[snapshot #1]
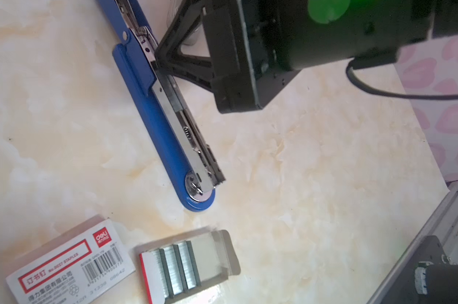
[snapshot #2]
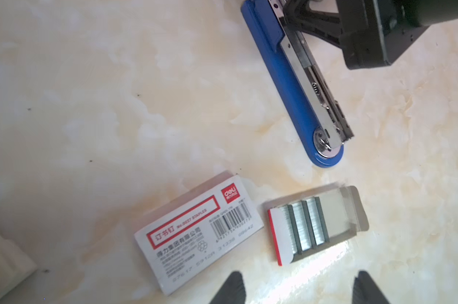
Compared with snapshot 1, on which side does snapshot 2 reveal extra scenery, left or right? left
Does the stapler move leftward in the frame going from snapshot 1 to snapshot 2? no
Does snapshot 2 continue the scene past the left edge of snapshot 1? yes
